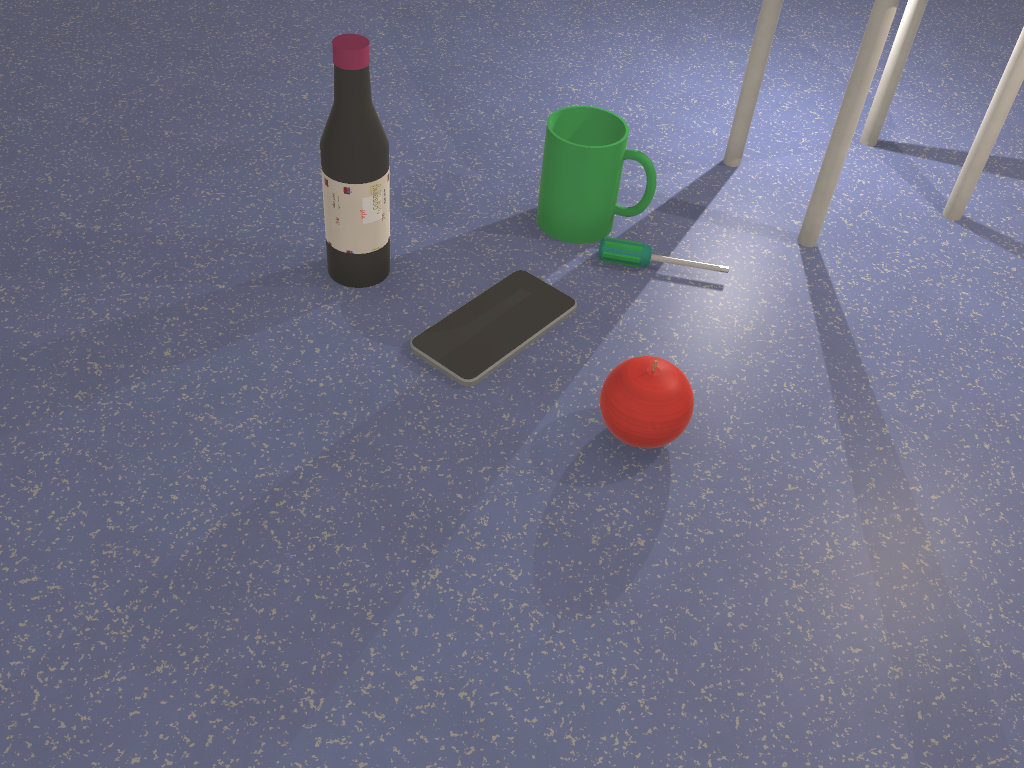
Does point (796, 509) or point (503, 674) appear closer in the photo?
point (503, 674)

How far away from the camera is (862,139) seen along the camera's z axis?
1239 millimetres

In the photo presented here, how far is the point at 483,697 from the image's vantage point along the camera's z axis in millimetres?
673

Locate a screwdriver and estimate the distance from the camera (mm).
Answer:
(643, 255), 1010 mm

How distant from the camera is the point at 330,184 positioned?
35.41 inches

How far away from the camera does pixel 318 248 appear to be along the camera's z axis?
101.0 centimetres

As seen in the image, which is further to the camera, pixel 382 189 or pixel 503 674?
pixel 382 189

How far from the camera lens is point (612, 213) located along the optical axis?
1.05 meters

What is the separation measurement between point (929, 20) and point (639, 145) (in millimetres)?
631

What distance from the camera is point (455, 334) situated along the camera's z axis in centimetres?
92.0

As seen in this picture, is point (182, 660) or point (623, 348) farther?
point (623, 348)

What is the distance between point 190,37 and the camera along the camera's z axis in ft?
4.30

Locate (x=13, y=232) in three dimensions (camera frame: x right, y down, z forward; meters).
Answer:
(-0.484, -0.147, 0.992)

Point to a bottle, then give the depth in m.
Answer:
[355,172], 0.883 m

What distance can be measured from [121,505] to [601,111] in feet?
1.93

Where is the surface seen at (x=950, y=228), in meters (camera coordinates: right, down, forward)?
(0.480, -0.170, 1.121)

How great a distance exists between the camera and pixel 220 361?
0.88 m

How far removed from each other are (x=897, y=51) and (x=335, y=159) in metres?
0.68

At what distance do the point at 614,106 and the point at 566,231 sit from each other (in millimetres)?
300
